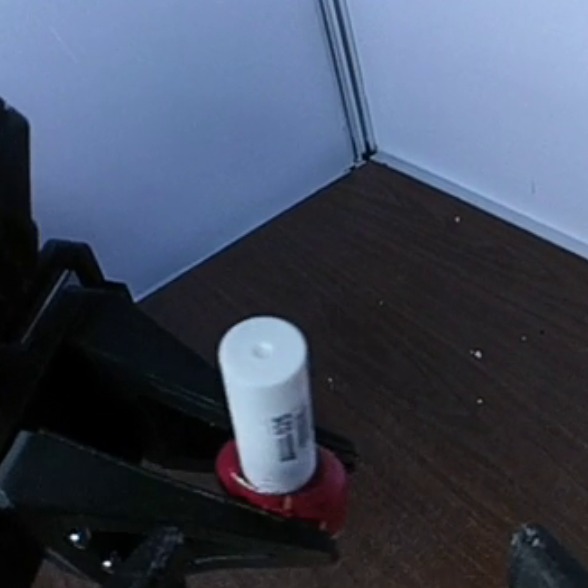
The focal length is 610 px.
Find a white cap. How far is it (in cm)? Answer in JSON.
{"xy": [264, 349], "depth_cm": 10.2}
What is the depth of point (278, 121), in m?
0.835
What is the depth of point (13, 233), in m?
0.109
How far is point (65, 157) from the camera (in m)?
0.663
